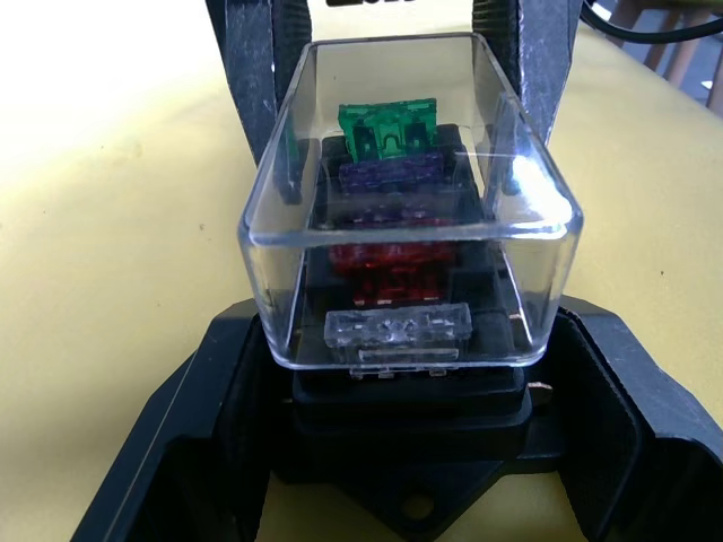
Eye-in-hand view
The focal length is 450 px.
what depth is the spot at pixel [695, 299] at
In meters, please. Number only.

0.105

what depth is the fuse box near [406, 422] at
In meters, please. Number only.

0.066

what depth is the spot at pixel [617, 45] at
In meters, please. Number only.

0.236

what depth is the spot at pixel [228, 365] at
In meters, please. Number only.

0.065

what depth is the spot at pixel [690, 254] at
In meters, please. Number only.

0.116

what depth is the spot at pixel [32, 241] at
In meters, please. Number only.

0.135

